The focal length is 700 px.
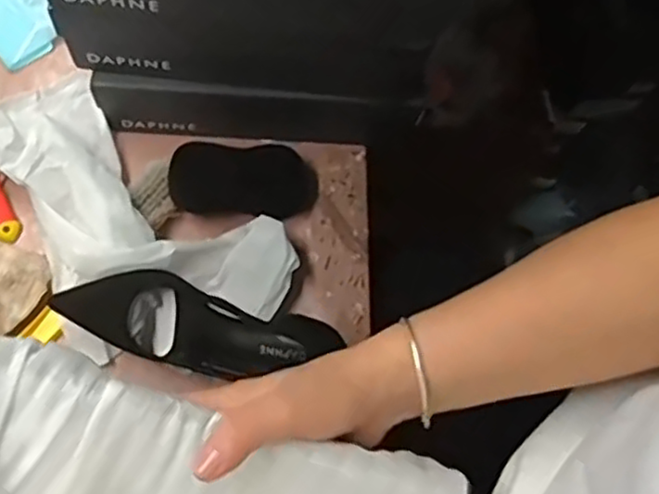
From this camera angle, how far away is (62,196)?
1.932 feet

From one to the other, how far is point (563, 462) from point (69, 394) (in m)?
0.266

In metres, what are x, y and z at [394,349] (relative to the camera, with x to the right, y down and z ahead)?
(0.033, 0.055, 0.397)

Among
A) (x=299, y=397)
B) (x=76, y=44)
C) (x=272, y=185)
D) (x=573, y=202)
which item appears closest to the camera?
(x=299, y=397)

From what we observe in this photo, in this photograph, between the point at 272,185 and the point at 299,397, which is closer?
the point at 299,397

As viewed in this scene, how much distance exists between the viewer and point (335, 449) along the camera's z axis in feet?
1.250

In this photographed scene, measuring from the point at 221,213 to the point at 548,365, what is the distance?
34.3 cm

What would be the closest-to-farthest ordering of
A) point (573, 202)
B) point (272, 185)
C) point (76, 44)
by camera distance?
point (76, 44) → point (272, 185) → point (573, 202)

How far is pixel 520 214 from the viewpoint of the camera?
1.484 m

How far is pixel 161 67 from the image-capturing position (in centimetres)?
58.2

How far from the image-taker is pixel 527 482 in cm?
42.1

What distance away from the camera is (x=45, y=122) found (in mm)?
585

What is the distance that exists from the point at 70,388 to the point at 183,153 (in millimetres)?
316

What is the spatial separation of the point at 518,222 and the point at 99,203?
3.479 ft

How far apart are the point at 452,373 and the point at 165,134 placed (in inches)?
15.93

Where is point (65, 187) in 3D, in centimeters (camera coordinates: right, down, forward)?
(-23.3, -5.2, 59.0)

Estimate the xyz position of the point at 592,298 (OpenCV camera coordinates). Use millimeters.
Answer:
(133, 25, 387)

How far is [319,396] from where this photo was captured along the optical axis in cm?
37.6

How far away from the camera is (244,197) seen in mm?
648

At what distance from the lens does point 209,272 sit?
616mm

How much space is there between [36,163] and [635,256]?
457 millimetres

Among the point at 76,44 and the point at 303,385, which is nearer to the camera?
the point at 303,385
